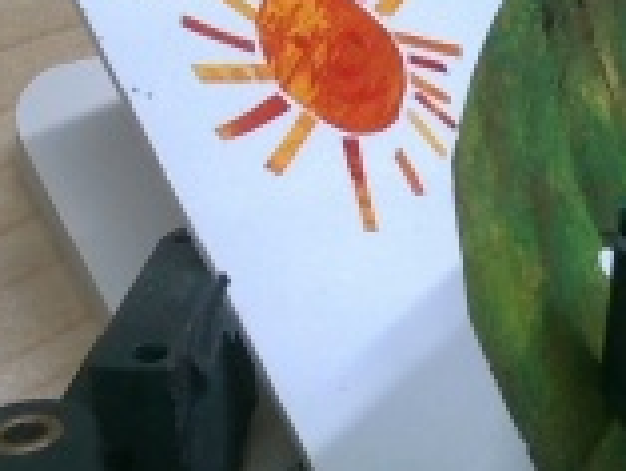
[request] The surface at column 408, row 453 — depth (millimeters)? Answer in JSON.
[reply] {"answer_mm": 85}
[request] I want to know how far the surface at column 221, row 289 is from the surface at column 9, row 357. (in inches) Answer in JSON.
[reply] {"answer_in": 1.7}
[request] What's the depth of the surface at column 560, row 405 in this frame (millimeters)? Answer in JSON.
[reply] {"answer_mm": 96}
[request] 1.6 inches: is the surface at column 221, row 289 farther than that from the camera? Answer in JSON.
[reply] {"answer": true}
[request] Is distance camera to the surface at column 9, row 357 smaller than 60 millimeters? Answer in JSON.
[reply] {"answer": false}
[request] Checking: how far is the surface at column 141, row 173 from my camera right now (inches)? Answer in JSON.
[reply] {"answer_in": 5.2}
